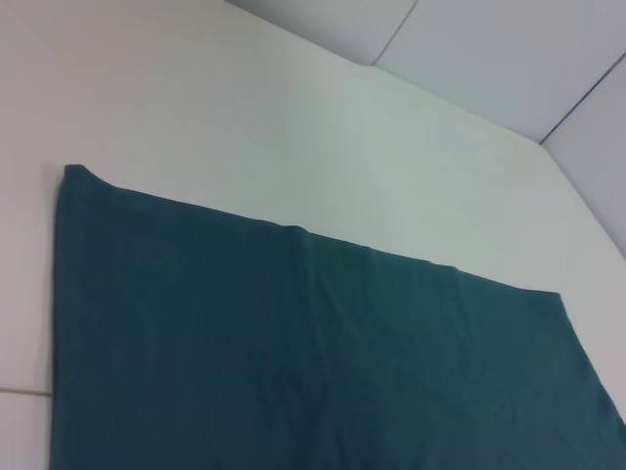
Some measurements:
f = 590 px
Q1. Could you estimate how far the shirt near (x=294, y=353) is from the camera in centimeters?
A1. about 40.7cm

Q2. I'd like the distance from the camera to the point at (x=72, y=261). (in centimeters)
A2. about 35.7cm

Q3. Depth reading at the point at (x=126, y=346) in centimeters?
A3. about 34.0cm

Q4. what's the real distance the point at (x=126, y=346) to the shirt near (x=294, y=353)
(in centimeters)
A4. about 11.7cm

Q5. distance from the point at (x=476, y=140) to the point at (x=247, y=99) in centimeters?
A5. about 43.1cm

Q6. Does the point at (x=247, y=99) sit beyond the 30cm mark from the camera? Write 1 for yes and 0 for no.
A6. 1

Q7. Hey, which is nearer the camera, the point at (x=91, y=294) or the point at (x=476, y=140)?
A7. the point at (x=91, y=294)

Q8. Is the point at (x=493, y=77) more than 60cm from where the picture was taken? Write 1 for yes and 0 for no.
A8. 1

